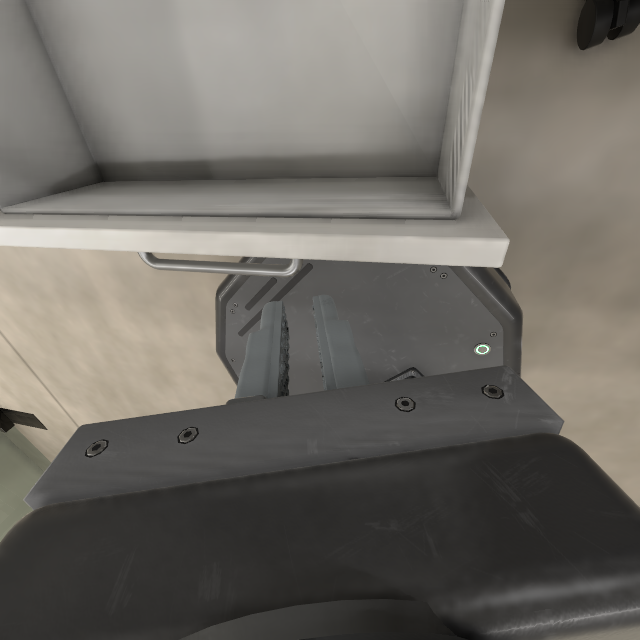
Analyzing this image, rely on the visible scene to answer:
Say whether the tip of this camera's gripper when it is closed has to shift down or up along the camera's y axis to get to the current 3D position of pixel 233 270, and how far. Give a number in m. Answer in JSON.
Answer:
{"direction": "up", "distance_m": 0.038}

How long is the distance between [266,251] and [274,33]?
181mm

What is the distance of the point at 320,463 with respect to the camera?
0.203 ft

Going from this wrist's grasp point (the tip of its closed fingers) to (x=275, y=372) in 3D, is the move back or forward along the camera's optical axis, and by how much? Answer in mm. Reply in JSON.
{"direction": "back", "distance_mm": 57}

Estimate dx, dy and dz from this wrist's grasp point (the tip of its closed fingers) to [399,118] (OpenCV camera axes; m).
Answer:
(0.074, -0.158, 0.078)

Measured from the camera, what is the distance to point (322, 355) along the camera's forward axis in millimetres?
113

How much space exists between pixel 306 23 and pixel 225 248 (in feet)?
0.598

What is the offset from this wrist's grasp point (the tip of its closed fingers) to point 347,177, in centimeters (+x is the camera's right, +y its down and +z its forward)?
(3.5, -12.6, 11.0)

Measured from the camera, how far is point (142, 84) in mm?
269

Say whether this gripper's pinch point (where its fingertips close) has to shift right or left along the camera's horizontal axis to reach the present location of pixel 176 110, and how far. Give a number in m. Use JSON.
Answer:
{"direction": "left", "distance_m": 0.119}

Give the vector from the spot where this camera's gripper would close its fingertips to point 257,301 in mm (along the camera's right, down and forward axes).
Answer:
(-86, -26, 308)

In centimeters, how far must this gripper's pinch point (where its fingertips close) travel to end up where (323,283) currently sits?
26.9

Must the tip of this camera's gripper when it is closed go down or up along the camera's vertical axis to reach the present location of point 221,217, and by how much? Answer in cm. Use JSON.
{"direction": "up", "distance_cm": 6.8}

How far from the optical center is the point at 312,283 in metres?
0.432

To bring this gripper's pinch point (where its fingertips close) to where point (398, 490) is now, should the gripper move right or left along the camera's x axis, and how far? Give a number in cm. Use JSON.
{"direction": "right", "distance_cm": 2.4}

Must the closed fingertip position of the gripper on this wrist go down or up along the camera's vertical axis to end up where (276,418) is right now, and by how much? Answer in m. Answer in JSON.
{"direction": "down", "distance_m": 0.026}

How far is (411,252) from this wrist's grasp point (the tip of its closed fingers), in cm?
6.9

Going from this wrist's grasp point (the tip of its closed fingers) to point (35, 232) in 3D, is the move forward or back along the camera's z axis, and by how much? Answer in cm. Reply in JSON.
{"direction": "forward", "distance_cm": 5.3}

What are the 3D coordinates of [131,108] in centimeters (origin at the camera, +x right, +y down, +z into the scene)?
(-17.6, -19.7, 28.3)

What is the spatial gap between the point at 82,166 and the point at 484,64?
36.2cm
